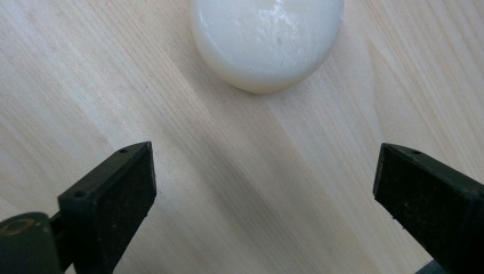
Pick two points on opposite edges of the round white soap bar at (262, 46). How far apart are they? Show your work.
Physical span ≈ 5.6 cm
Endpoints: (198, 46), (331, 46)
Apparent span = 331 - 198 = 133 px
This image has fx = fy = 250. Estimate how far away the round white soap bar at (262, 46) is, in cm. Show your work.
Distance = focal length * physical span / apparent span = 250 * 5.6 / 133 = 10.5 cm
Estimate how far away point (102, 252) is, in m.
0.061
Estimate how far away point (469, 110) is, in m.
0.156
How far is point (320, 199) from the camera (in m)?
0.152
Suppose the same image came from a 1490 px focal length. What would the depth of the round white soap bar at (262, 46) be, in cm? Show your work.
Distance = focal length * physical span / apparent span = 1490 * 5.6 / 133 = 62.7 cm
